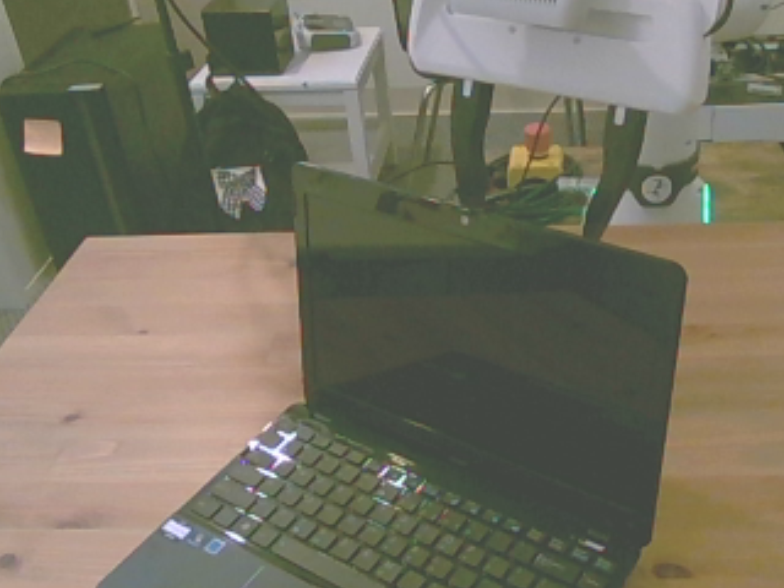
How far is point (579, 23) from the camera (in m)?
0.583
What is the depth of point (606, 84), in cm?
58.0
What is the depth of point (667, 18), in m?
0.555
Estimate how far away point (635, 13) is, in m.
0.566
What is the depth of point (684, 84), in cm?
55.8
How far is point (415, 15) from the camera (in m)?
0.628
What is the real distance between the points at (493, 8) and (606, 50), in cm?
8.3
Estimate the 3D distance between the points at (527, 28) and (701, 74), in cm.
11.2
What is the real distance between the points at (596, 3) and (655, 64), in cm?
5.2
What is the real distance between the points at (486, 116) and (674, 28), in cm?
14.5
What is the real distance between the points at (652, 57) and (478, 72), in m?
0.118
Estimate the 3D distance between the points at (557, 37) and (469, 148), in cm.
9.7
